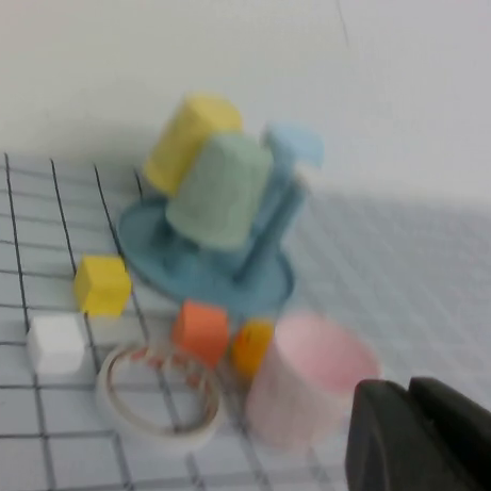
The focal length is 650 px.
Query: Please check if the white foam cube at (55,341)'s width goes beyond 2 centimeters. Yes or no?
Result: Yes.
